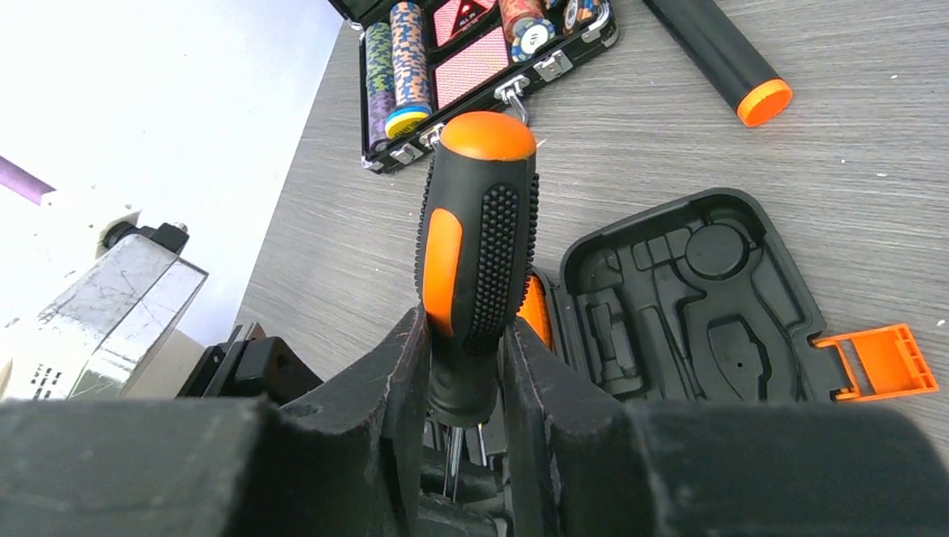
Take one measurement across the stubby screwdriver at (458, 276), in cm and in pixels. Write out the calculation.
Physical size ~ 2.9 cm
Opposite edges: (416, 271), (525, 284)
Size in pixels = sqrt((525 - 416)**2 + (284 - 271)**2) = 110 px
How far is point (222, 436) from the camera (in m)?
0.035
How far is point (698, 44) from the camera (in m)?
0.348
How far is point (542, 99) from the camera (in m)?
0.460
